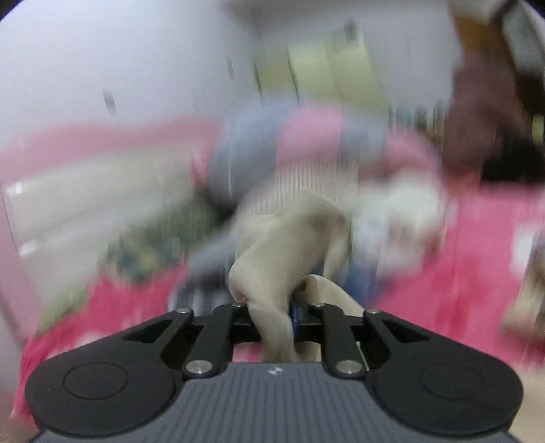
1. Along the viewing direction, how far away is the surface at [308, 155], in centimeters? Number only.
70.6
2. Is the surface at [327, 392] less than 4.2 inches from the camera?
yep
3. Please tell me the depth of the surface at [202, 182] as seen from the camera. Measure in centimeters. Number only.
89.3
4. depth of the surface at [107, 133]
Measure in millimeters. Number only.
844
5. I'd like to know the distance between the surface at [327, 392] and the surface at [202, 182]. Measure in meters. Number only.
0.913
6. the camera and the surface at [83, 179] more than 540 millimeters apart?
yep
